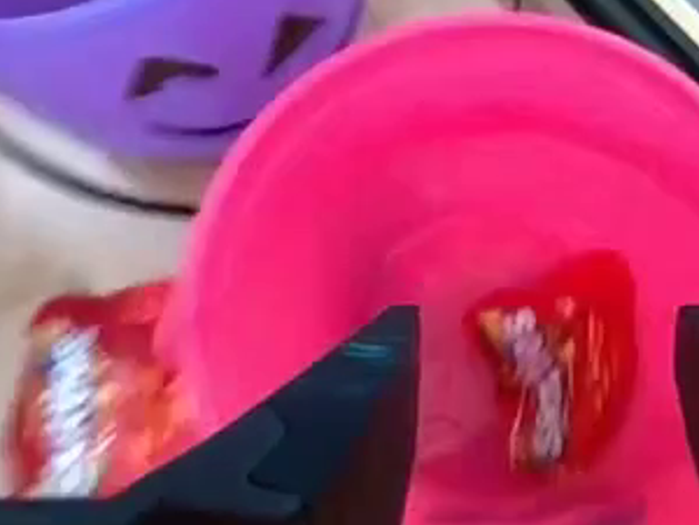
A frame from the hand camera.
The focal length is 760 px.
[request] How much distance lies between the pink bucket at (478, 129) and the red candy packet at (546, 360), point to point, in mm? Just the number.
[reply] 84
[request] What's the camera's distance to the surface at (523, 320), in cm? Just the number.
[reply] 26.2
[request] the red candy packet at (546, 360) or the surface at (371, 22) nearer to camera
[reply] red candy packet at (546, 360)
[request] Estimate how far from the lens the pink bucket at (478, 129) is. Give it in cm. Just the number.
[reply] 23.7
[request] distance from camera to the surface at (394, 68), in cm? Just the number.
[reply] 20.9
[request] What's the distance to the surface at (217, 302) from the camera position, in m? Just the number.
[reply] 0.197
